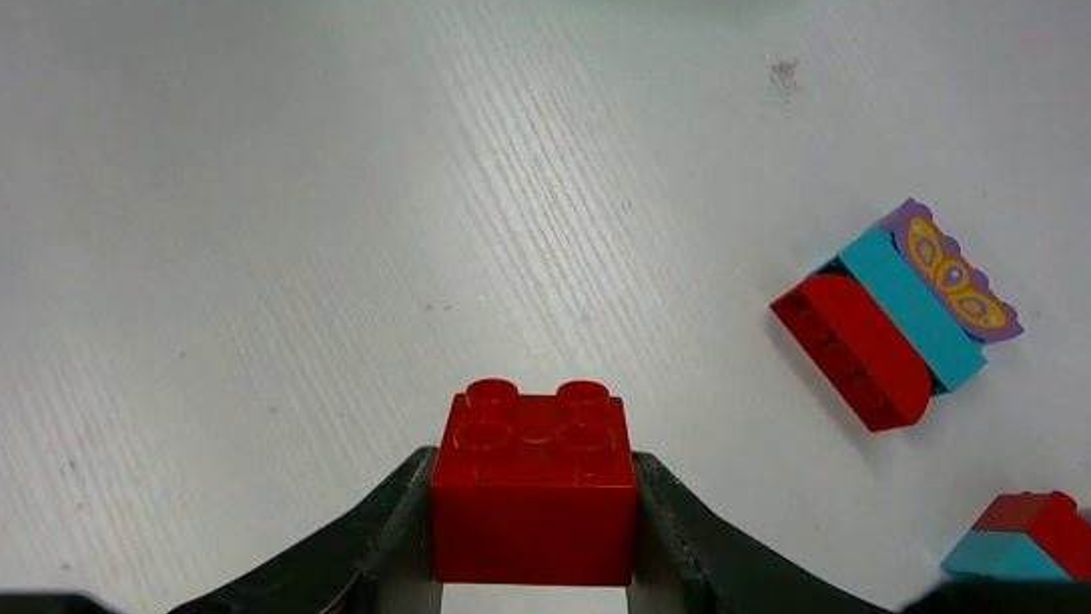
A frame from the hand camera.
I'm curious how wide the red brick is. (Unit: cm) Best guess: 3.1 cm.
